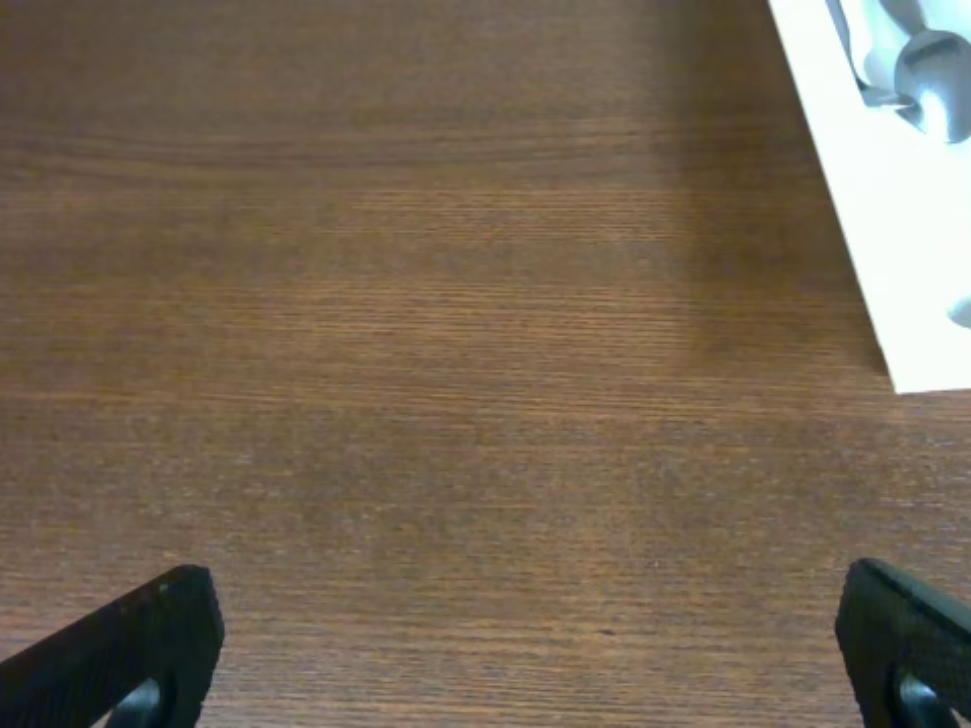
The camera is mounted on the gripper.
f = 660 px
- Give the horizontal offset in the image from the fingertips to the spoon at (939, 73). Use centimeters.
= right: 15.7
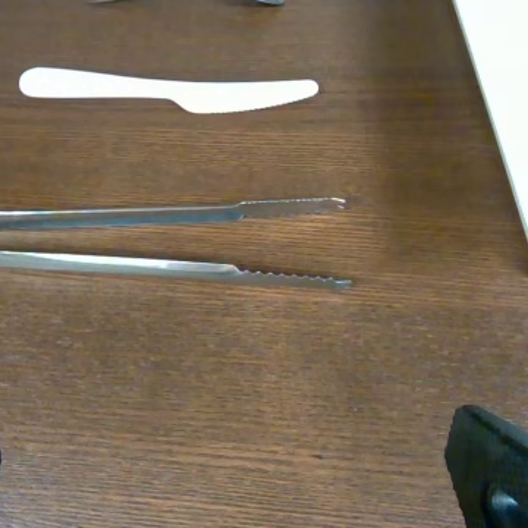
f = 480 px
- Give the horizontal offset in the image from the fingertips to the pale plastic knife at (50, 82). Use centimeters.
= left: 10.6
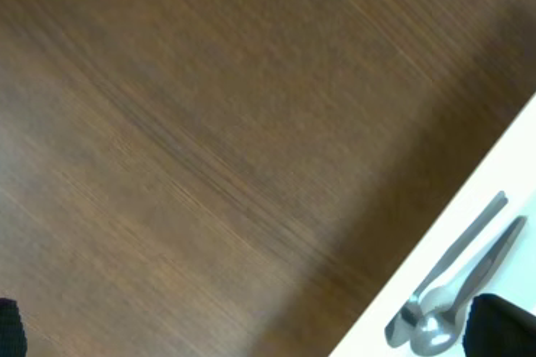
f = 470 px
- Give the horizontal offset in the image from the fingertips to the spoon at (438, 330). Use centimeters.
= right: 14.5
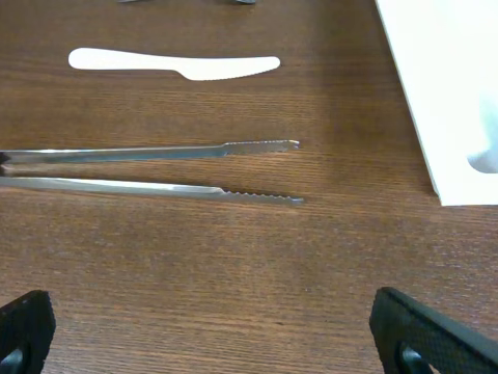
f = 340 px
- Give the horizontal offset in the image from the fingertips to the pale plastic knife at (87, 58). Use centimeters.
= left: 10.9
